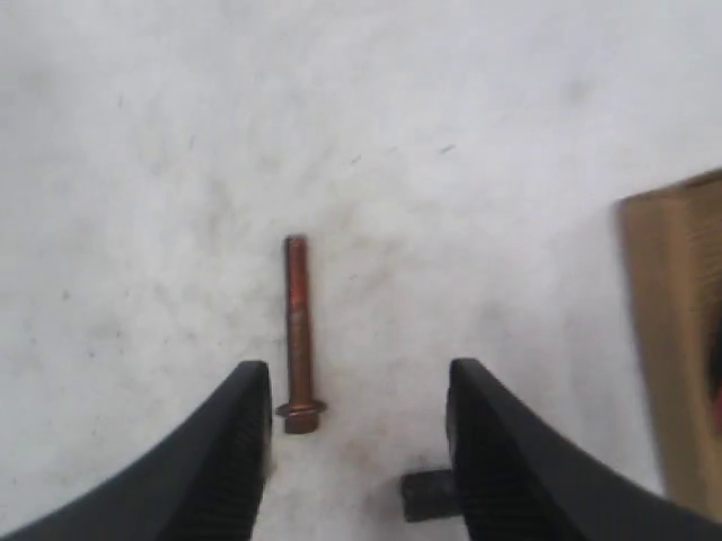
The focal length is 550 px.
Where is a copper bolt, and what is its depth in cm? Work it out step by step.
Pixel: (301, 410)
Opposite edges: (301, 236), (301, 433)
Size in the image = 433 - 236 = 197 px
Real size ≈ 6.5 cm
Distance = focal length × real size / size in the image = 550 × 6.5 / 197 = 18.1 cm
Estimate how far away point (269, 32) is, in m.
0.173
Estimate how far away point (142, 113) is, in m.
0.174
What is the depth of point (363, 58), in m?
0.176
